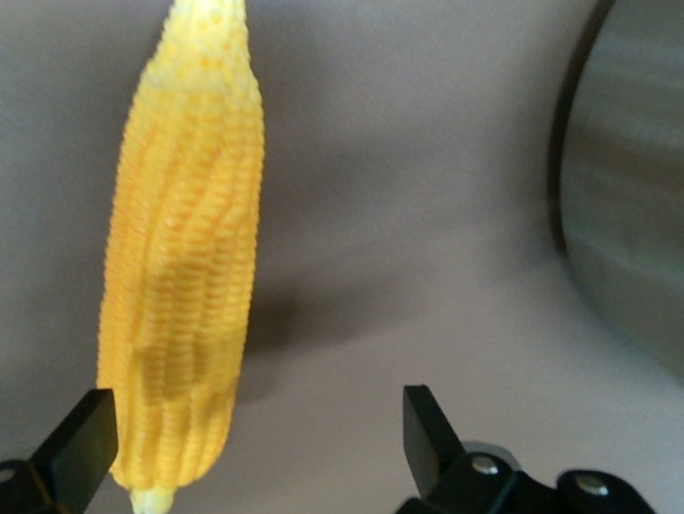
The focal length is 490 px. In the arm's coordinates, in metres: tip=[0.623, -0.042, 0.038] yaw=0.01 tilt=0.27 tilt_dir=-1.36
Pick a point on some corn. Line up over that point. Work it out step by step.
Corn: pixel (182, 239)
Going straight down, the gripper lands at: (260, 323)
Offset right in the picture ≈ -0.021 m
Offset up in the picture ≈ 0.058 m
Picture right, in the arm's axes = (cos(yaw), sin(yaw)) = (cos(0.01), sin(0.01)) = (1.000, 0.010)
Picture up, in the arm's axes = (-sin(yaw), cos(yaw)) = (-0.010, 1.000)
Move = offset right × picture right + offset up × picture up = -0.021 × (1.000, 0.010) + 0.058 × (-0.010, 1.000) = (-0.022, 0.058) m
Goal = tip + move = (0.623, -0.042) + (-0.022, 0.058) = (0.601, 0.016) m
Length of the move = √((-0.022)² + 0.058²) = 0.062 m
Lined up before moving (within 0.02 m)? 0.062 ≥ 0.02, so no
